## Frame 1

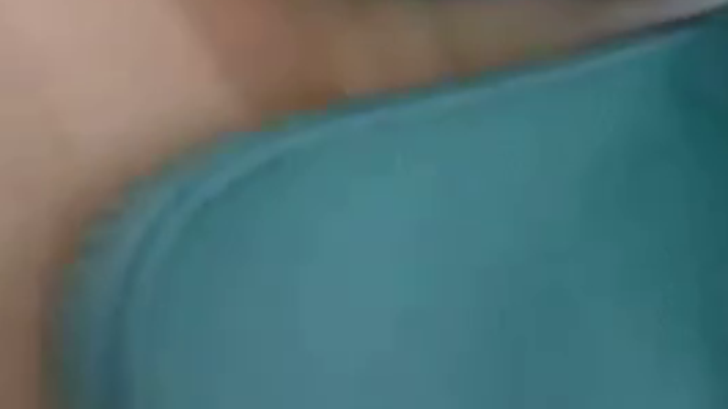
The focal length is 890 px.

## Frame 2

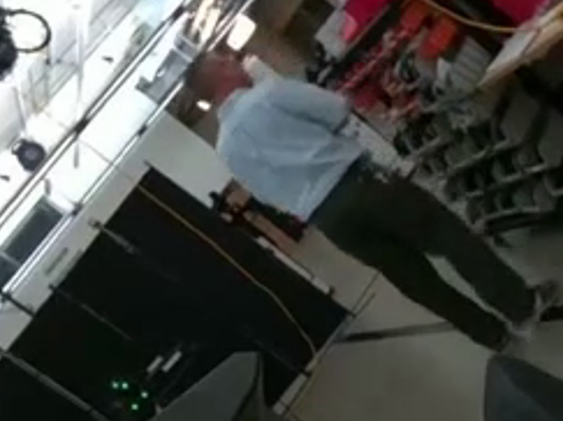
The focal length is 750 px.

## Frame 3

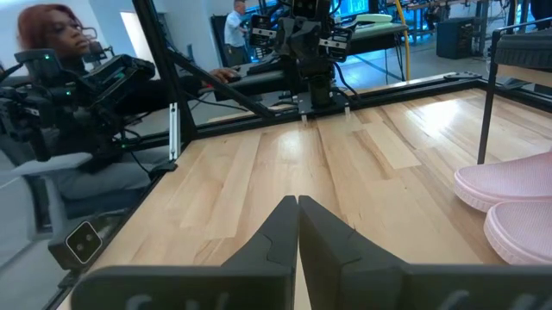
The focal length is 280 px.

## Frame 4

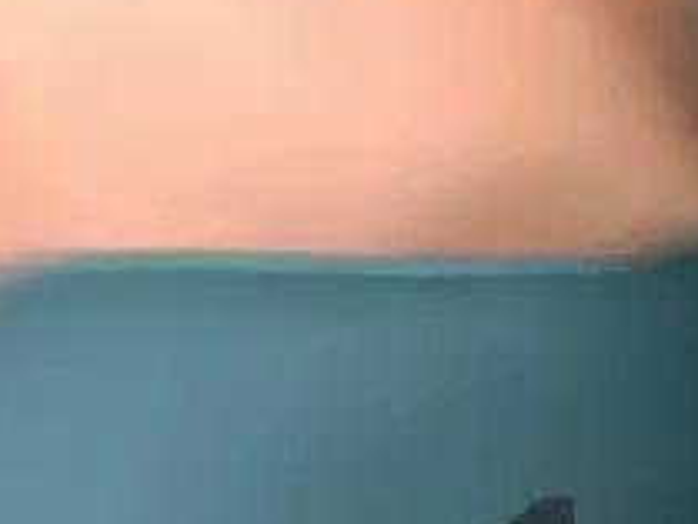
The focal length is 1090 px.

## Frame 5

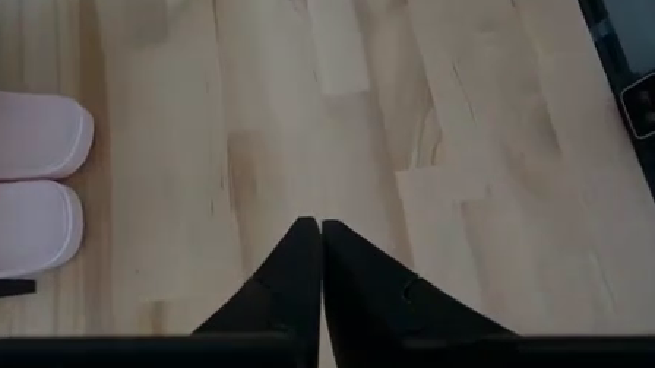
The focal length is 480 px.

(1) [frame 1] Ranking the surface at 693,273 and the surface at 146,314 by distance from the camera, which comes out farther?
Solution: The surface at 693,273 is the more distant one.
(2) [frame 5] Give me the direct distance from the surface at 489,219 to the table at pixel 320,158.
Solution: My estimate is 14.7 centimetres.
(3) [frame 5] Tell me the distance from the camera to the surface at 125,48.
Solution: The depth is 44.4 centimetres.
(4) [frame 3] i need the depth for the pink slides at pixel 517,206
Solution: That's 26.5 centimetres.
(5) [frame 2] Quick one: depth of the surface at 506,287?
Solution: 265.9 centimetres, roughly.
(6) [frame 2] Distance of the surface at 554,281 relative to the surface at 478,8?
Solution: 108.9 centimetres
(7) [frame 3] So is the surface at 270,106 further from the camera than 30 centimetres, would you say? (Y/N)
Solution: Y
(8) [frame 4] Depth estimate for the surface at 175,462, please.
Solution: About 21.0 centimetres.
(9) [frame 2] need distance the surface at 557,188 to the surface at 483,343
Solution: Close to 70.9 centimetres.
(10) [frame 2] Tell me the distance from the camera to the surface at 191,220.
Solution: It's about 463.2 centimetres away.
